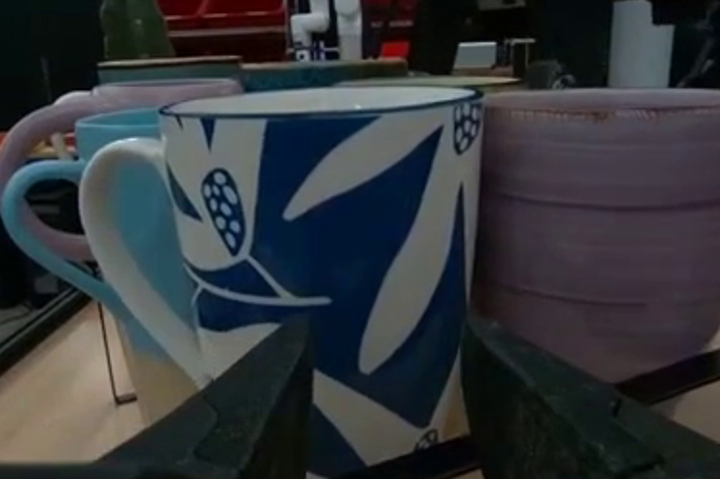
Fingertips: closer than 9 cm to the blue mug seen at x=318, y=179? yes
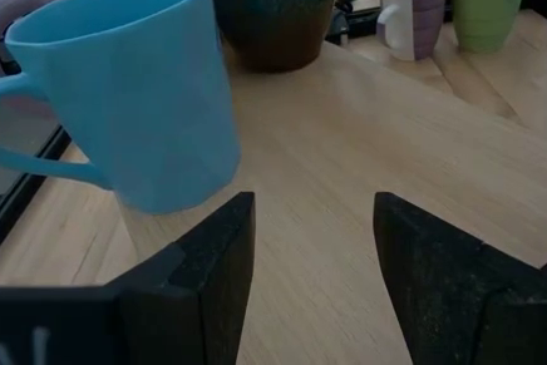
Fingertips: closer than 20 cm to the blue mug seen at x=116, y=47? yes
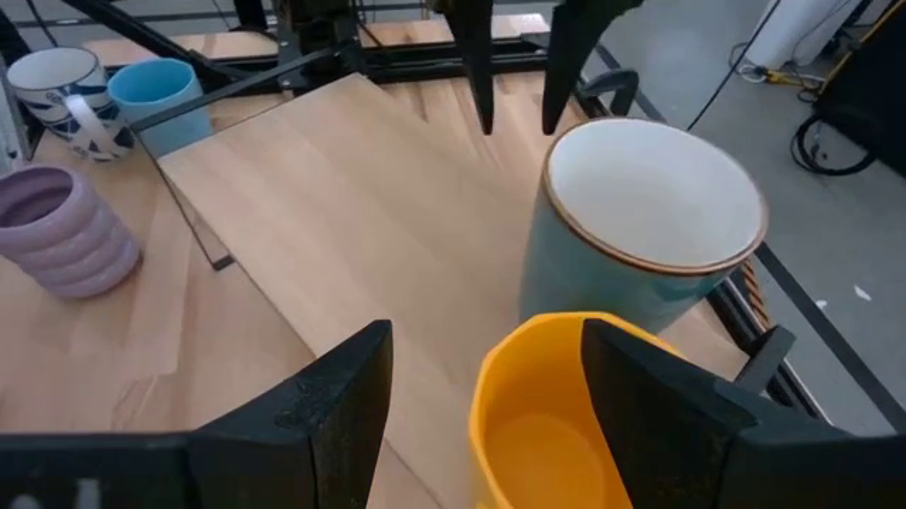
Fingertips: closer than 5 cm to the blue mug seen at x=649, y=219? no
